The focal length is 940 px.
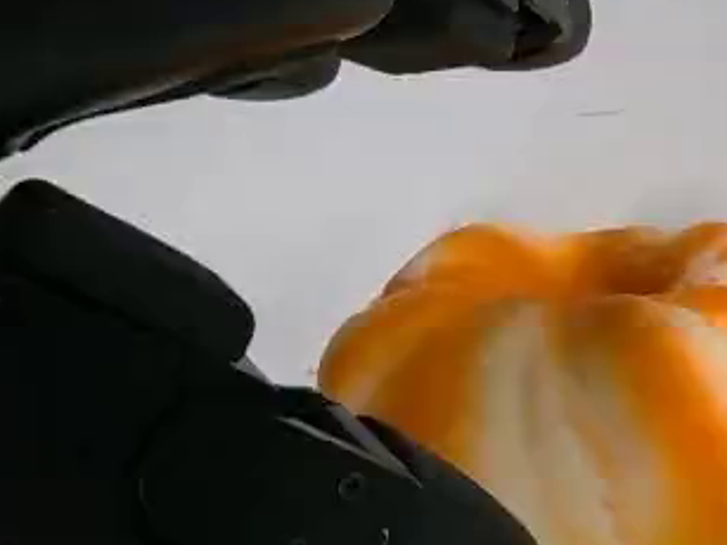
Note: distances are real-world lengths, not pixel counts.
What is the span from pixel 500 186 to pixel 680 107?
6.1cm

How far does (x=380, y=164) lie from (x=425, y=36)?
217 millimetres

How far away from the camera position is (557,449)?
158mm

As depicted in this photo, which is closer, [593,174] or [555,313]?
[555,313]

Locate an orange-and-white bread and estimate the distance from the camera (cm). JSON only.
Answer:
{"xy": [623, 396], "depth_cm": 15.7}

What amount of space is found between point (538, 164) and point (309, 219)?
0.283ft

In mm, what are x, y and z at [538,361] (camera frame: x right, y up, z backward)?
(32, -16, -167)

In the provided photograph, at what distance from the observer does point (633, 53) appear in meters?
0.316

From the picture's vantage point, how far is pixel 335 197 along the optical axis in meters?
0.338

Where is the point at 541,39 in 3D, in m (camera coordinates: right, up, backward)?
(0.027, 0.036, -0.141)

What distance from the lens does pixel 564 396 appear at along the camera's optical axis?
161 millimetres

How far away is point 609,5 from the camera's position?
1.134 ft

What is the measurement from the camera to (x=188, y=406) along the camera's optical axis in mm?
94

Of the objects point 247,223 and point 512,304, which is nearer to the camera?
point 512,304

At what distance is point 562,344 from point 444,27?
68 millimetres

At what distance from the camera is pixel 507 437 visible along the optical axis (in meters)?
0.161

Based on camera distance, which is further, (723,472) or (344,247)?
(344,247)

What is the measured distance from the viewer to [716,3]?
0.314 m
